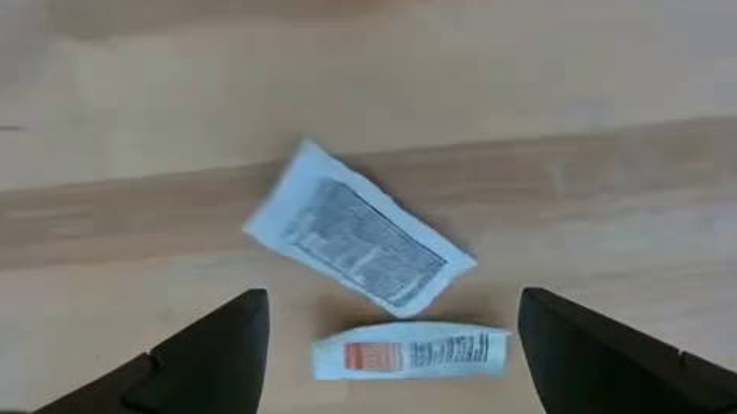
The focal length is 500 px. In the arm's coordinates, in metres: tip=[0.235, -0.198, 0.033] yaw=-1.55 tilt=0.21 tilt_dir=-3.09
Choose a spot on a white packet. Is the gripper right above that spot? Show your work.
White packet: pixel (329, 220)
Where the gripper would land: (382, 223)
Offset right in the picture ≈ -0.014 m
Offset up in the picture ≈ 0.000 m
Picture right, in the arm's axes = (cos(yaw), sin(yaw)) = (cos(-1.55), sin(-1.55)) = (0.021, -1.000)
Picture up, in the arm's axes = (-sin(yaw), cos(yaw)) = (1.000, 0.021)
Move = offset right × picture right + offset up × picture up = -0.014 × (0.021, -1.000) + 0.000 × (1.000, 0.021) = (0.000, 0.014) m
New position = tip + move = (0.235, -0.198) + (0.000, 0.014) = (0.235, -0.184) m
Distance to move = √(0.000² + 0.014²) = 0.014 m
Lined up (within 0.02 m)? 0.014 < 0.02, so yes
